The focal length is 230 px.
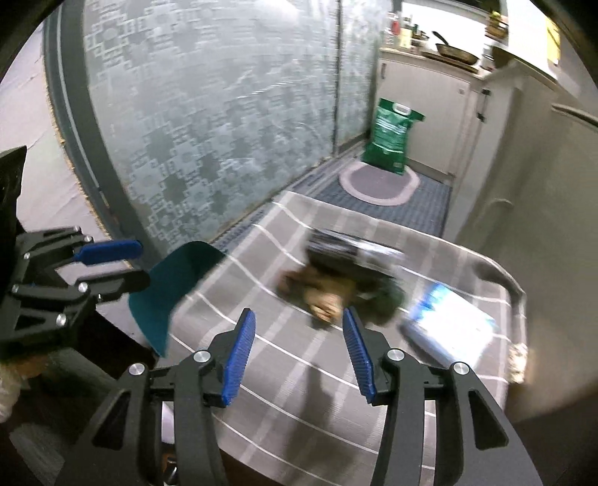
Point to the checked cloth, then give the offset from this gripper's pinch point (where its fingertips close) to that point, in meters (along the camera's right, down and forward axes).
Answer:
(299, 411), offset (-0.001, 0.062, -0.012)

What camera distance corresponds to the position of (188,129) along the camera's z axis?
1.401 feet

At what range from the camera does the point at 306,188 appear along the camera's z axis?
96.5 cm

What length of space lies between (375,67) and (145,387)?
5.270 feet

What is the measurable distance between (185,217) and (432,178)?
135.9 cm

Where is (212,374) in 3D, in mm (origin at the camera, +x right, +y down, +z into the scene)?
(-30, 44, 69)

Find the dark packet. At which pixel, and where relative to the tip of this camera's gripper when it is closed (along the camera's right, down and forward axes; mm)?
(351,250), offset (36, -37, 28)

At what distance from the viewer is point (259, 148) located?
0.647 metres

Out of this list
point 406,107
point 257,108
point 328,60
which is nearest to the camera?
point 257,108

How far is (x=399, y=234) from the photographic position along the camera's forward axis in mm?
209

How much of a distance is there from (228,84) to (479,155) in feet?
2.408

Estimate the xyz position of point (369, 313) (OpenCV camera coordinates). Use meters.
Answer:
(0.059, 0.051, 0.179)

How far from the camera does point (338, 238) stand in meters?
0.162

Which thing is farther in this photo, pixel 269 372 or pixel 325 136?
pixel 325 136

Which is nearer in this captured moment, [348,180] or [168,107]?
[168,107]

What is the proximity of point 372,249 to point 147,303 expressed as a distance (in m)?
0.473

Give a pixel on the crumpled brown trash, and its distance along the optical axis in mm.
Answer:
[321, 299], 173 mm

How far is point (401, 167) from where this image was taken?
1.184 metres

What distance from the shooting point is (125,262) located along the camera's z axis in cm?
40.2

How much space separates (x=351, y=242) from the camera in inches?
6.27
